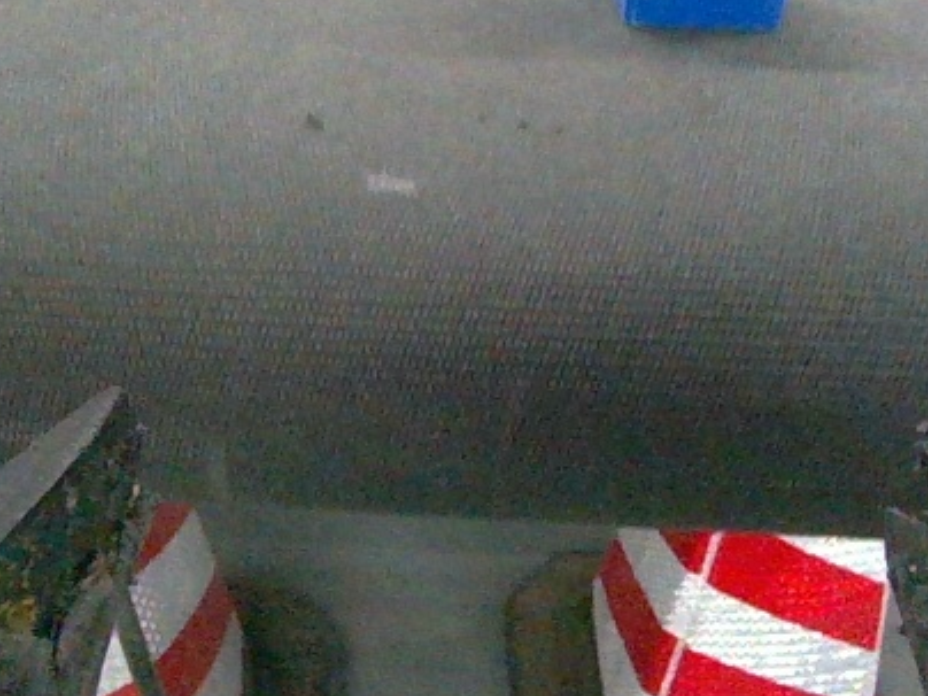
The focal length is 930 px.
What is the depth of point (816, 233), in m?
0.185
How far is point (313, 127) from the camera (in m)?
0.215
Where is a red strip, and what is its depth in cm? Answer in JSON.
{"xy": [766, 573], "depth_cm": 65.9}
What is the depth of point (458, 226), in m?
0.188
